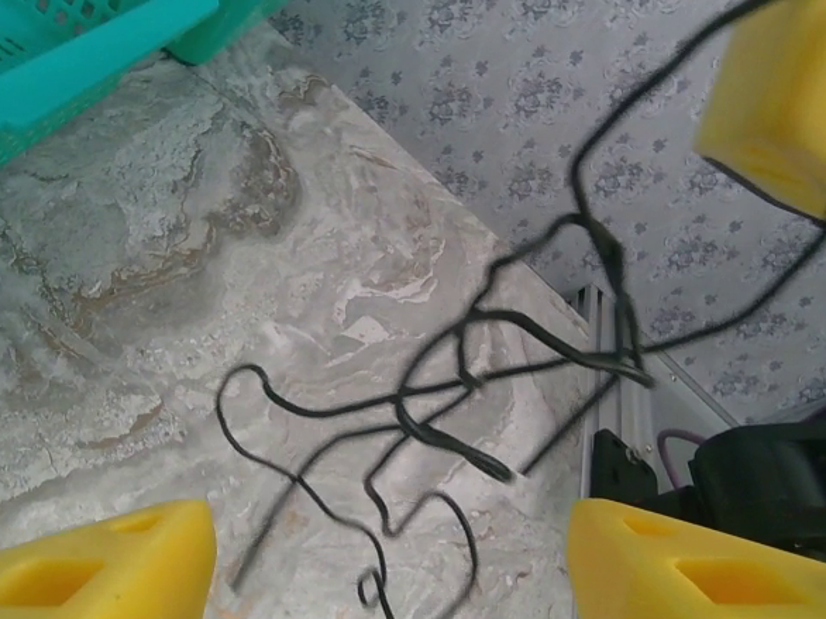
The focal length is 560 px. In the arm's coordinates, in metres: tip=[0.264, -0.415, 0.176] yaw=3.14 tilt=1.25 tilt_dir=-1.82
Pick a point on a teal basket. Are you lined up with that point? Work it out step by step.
Teal basket: pixel (54, 54)
Where the gripper would land if lowered straight down: below the image
Error right in the image ≈ -0.098 m
Error up in the image ≈ 0.143 m
Image right, in the arm's axes = (cos(yaw), sin(yaw)) = (cos(3.14), sin(3.14)) = (-1.000, 0.002)
Image up, in the arm's axes = (-sin(yaw), cos(yaw)) = (-0.002, -1.000)
Move = error right × image right + error up × image up = -0.098 × (-1.000, 0.002) + 0.143 × (-0.002, -1.000) = (0.098, -0.143) m
New position = tip + move = (0.264, -0.415) + (0.098, -0.143) = (0.362, -0.558) m
Distance to move = √(0.098² + (-0.143)²) = 0.173 m
Lined up (within 0.02 m)? 0.173 ≥ 0.02, so no
